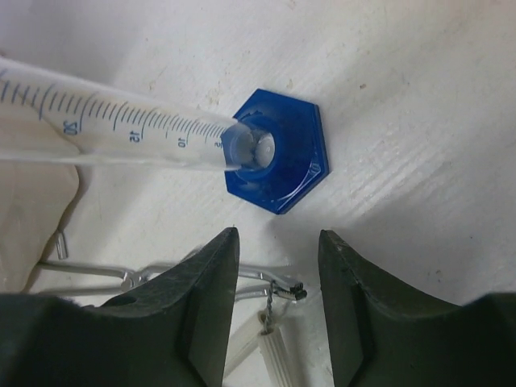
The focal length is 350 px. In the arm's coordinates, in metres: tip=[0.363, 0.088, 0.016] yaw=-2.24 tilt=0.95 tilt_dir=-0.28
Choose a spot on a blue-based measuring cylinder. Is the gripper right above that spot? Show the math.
Blue-based measuring cylinder: at (33, 114)
Where the gripper would land: (291, 232)
Gap right in the image ≈ -0.017 m
Gap up in the image ≈ 0.038 m
Image right, in the arm's axes = (cos(yaw), sin(yaw)) = (cos(-2.24), sin(-2.24)) = (-0.620, -0.784)
Image up, in the arm's axes = (-sin(yaw), cos(yaw)) = (0.784, -0.620)
Move = gap right × image right + gap up × image up = -0.017 × (-0.620, -0.784) + 0.038 × (0.784, -0.620) = (0.040, -0.010) m
Goal = tip + move = (0.363, 0.088) + (0.040, -0.010) = (0.403, 0.078) m
Length of the move = √(0.040² + (-0.010)²) = 0.041 m
Lined up (within 0.02 m)? 0.041 ≥ 0.02, so no
